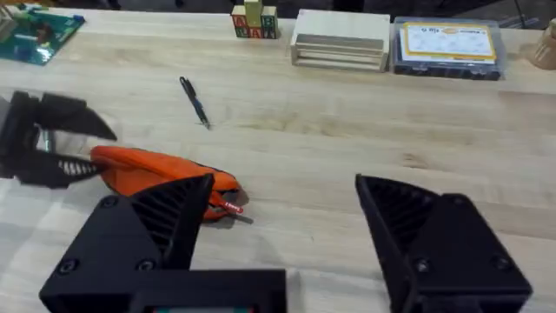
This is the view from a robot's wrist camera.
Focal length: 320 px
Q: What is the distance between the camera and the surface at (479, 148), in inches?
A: 20.6 inches
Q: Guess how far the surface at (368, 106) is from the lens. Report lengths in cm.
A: 58.3 centimeters
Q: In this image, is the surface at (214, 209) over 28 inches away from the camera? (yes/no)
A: No
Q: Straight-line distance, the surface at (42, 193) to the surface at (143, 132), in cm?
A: 19.0 centimeters
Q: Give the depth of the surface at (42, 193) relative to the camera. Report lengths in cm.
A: 53.4 centimeters
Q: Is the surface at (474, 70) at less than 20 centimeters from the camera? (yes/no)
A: No
